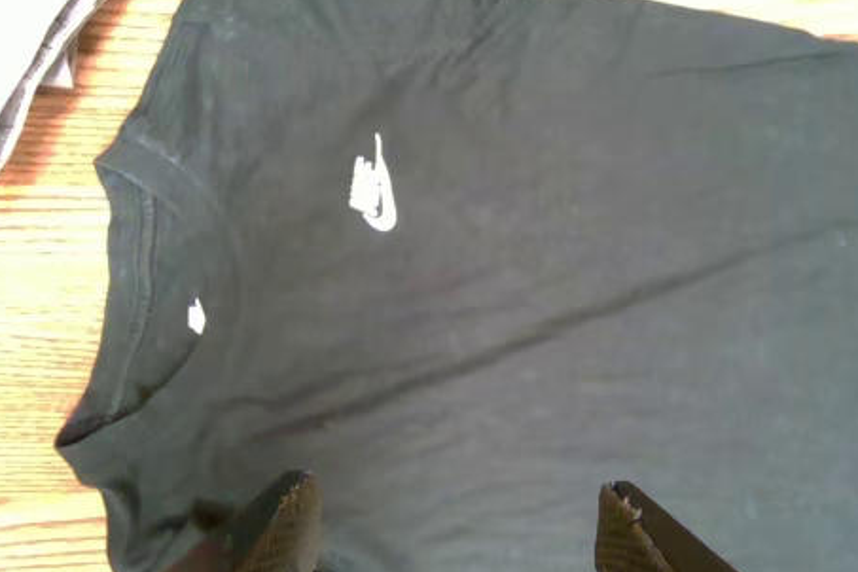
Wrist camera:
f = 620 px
1. Relative to the hand, does the logo at 374,205 fall on the left or right? Answer in a sentence.
From the hand's current position, the logo at 374,205 is to the left.
2. Estimate how far from the lens the logo at 374,205 is. Tell me briefly.
The depth at the logo at 374,205 is 333 mm.
